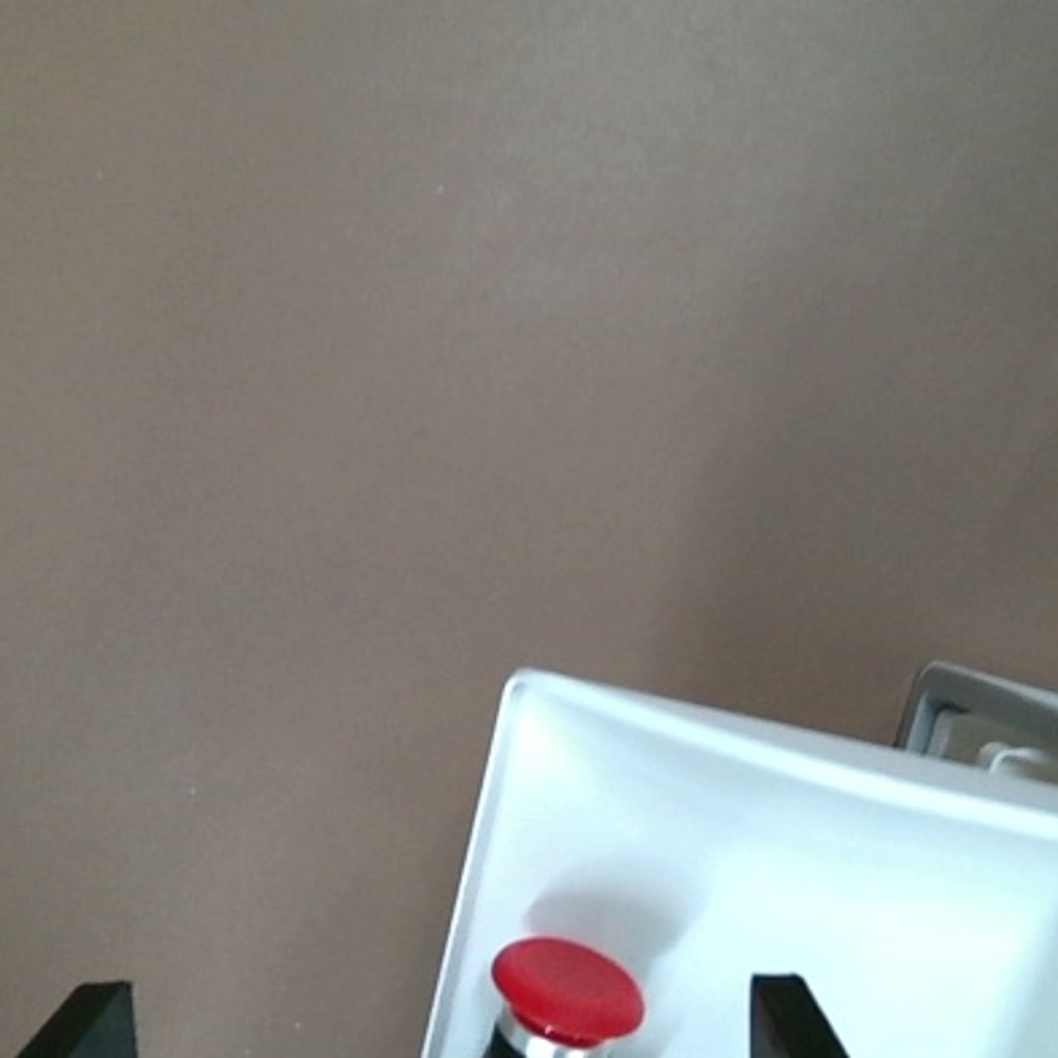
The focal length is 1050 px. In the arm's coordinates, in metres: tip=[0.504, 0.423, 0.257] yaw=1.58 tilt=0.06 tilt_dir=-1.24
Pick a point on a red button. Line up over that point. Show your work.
Red button: pixel (568, 991)
Where the gripper would land: (486, 802)
Error right in the picture ≈ 0.020 m
Error up in the picture ≈ -0.041 m
Picture right, in the arm's axes = (cos(yaw), sin(yaw)) = (cos(1.58), sin(1.58)) = (-0.009, 1.000)
Picture up, in the arm's axes = (-sin(yaw), cos(yaw)) = (-1.000, -0.009)
Move = error right * picture right + error up * picture up = 0.020 * (-0.009, 1.000) + (-0.041) * (-1.000, -0.009) = (0.041, 0.020) m
Goal = tip + move = (0.504, 0.423) + (0.041, 0.020) = (0.545, 0.443) m
Distance to move = sqrt(0.041^2 + 0.020^2) = 0.046 m
Lined up already (within 0.02 m)? 0.046 >= 0.02, so no
